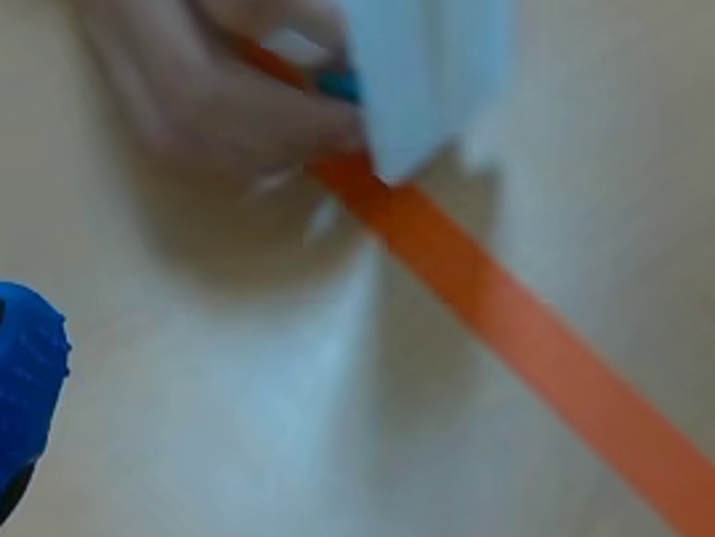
point <70, 437> or point <639, 81> farther away ... point <639, 81>
farther from lens, point <91, 89> or point <703, 466> ... point <91, 89>
point <695, 402> camera range (millimeters) ... 250
true distance point <91, 89> to point <695, 402> (millimeters) ... 187
distance point <357, 416> to point <639, 81> (millimeters) ... 131
